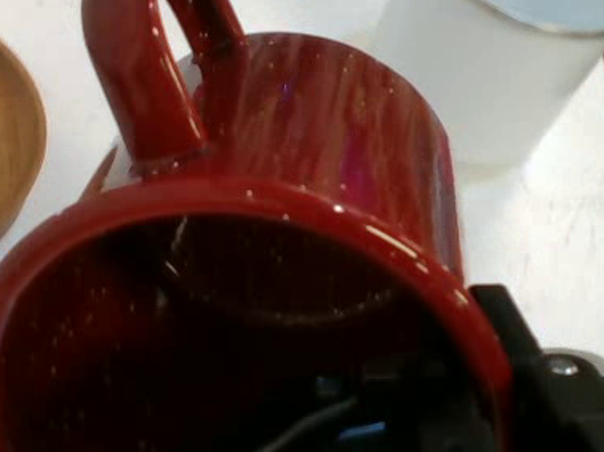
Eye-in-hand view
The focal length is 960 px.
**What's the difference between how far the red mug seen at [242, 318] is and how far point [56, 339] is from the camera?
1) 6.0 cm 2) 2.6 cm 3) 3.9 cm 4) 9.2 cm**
3)

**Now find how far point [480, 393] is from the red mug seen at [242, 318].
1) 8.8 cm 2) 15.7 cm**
1)

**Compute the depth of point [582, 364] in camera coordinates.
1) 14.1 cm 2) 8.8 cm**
1)

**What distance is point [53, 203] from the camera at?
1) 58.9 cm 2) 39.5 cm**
2)

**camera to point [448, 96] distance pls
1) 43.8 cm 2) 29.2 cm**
1)

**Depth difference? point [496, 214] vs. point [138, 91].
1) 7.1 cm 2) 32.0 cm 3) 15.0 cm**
2)

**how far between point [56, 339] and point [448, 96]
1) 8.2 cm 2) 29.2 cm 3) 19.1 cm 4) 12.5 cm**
2)

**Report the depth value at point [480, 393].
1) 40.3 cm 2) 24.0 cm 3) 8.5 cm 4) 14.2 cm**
4)

